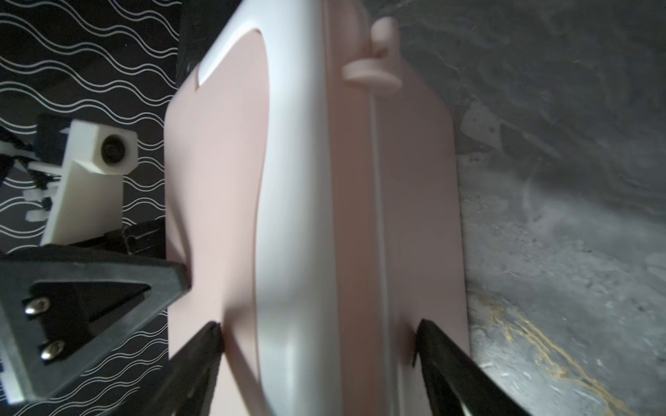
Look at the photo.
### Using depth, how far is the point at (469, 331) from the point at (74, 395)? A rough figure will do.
approximately 33 inches

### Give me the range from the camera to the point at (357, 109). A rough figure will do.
approximately 3 inches

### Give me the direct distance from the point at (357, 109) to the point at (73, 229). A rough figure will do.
approximately 8 inches

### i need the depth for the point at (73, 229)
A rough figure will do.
approximately 6 inches

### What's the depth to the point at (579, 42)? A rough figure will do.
approximately 5 inches

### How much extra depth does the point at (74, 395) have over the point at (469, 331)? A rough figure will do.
approximately 15 inches

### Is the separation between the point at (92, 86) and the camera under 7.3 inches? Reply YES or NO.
NO

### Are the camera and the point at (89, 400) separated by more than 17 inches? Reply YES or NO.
YES

